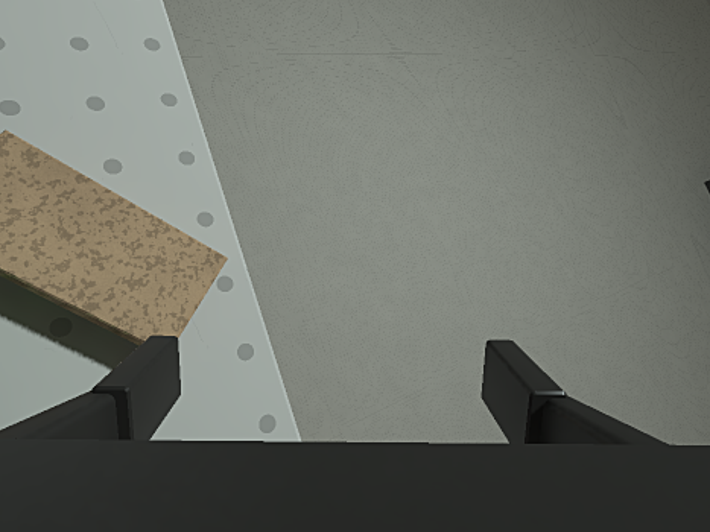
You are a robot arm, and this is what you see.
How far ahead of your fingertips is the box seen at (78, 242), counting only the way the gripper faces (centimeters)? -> about 6.8cm
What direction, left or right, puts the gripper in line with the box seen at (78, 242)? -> left
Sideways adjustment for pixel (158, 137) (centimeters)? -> 9.4cm to the left
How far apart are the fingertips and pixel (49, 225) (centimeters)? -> about 13.8cm
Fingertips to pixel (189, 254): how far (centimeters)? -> about 10.8cm
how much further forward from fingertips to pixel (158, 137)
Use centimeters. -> about 12.8cm
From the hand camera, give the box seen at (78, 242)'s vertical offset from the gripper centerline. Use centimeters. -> 2.3cm up
